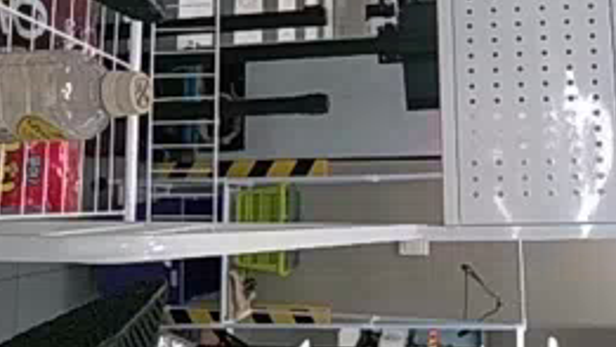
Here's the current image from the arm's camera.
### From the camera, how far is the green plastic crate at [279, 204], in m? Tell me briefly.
1.920 m from the camera.

